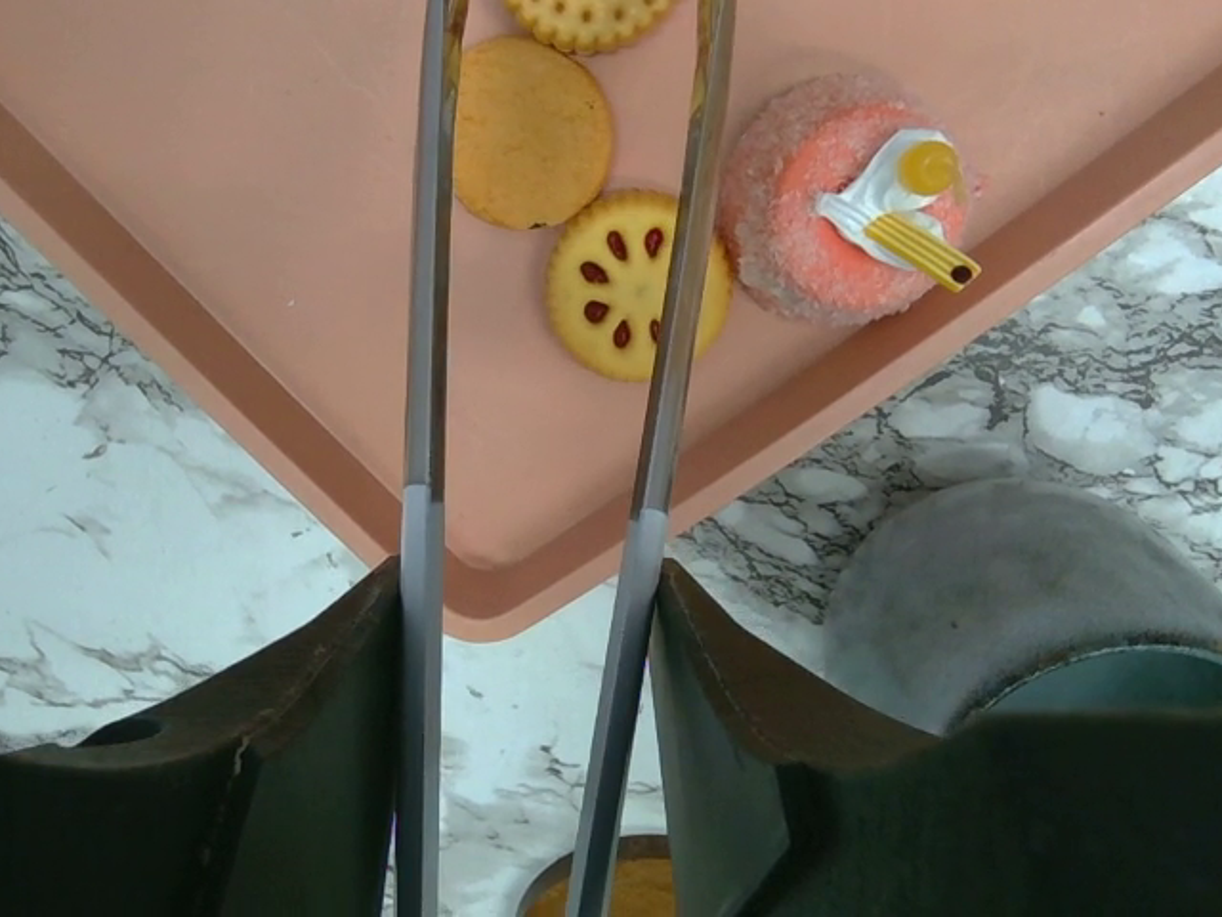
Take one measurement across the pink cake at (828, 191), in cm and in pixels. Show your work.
Physical size ≈ 5.3 cm
Edge pixels: (820, 321), (836, 75)
Size in pixels = √((836 - 820)² + (321 - 75)²) = 247 px
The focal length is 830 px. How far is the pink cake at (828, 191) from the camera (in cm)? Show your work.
Depth = focal length × physical size / size in pixels = 830 × 5.3 / 247 = 17.8 cm
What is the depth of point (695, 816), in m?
0.102
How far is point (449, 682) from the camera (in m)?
0.280
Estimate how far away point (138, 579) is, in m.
0.272
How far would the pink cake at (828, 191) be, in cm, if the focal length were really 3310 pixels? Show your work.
Depth = focal length × physical size / size in pixels = 3310 × 5.3 / 247 = 71.0 cm
